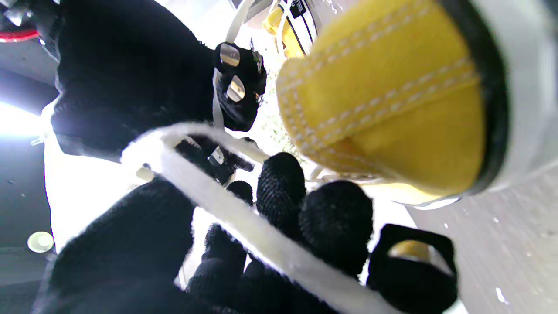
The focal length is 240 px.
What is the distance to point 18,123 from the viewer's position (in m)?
2.279

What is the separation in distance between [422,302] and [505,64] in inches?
2.84

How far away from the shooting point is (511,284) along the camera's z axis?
147mm

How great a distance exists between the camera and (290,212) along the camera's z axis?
9.8 cm

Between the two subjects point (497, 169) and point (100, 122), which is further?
point (100, 122)

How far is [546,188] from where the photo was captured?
81mm

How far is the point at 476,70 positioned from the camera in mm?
40

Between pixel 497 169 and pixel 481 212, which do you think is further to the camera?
pixel 481 212

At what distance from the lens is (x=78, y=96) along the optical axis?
116 millimetres

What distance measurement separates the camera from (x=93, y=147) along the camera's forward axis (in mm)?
122

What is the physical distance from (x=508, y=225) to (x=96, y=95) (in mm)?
217

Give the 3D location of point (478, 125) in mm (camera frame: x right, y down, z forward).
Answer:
(39, -8, 45)

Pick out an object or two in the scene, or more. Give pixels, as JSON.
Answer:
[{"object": "lace", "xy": [244, 222]}]

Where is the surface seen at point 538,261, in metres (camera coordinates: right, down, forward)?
(0.124, 0.042, 0.107)

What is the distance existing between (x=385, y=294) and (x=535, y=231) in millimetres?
78

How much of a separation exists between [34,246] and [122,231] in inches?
113.57

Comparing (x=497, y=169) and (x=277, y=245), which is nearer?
(x=497, y=169)

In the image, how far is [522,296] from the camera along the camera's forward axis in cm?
14.0
